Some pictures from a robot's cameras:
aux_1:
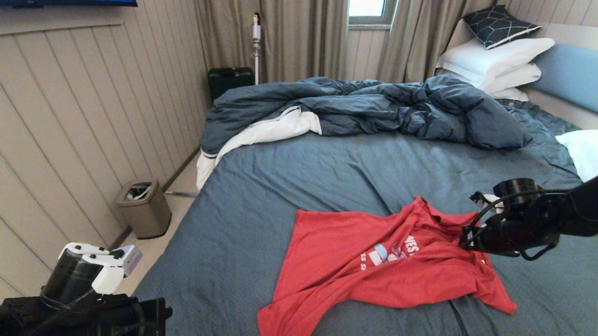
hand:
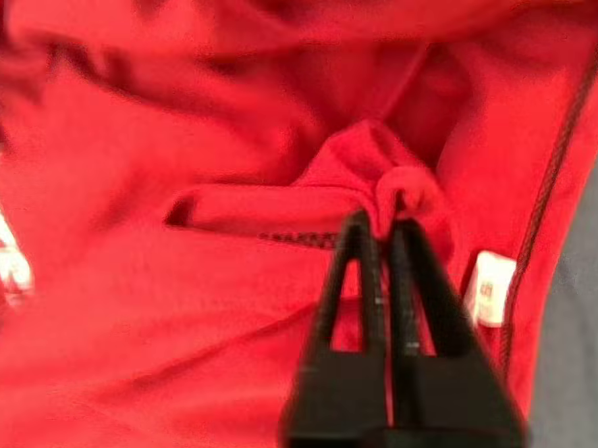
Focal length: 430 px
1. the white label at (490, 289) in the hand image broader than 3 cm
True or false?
False.
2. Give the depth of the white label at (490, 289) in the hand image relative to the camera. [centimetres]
About 15.0 cm.
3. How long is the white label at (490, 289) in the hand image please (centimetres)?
About 2.7 cm.
